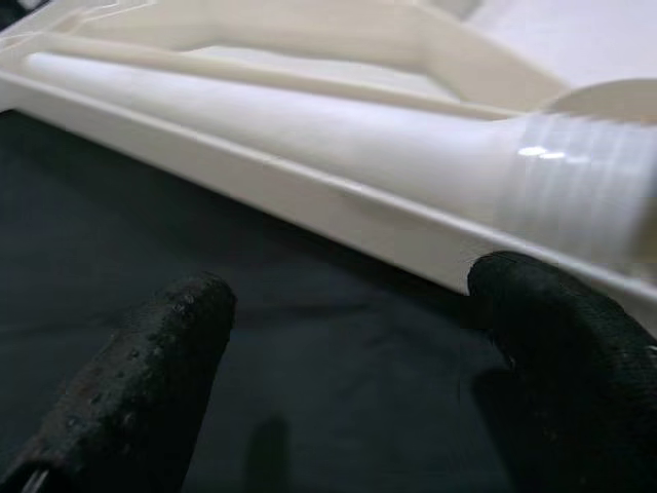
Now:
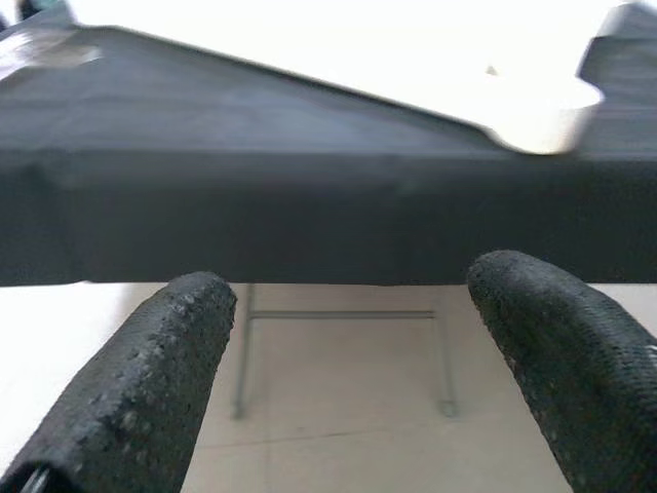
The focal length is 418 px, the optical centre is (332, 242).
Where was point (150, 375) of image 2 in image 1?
on the gripper
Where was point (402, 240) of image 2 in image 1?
out of view
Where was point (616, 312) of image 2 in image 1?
on the gripper
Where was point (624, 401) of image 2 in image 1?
on the gripper
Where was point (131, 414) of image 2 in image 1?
on the gripper
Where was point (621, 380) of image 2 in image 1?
on the gripper
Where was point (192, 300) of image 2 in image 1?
on the gripper
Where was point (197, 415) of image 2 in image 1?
on the gripper
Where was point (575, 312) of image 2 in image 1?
on the gripper
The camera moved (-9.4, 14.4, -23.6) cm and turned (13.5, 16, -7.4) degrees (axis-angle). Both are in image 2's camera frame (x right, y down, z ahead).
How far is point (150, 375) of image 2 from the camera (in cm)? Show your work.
In image 1: it moves with the camera, so can't triangulate
Depth ≈ 6.3 cm
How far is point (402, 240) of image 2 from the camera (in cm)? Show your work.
In image 1: out of view, so can't triangulate
Depth ≈ 32.9 cm
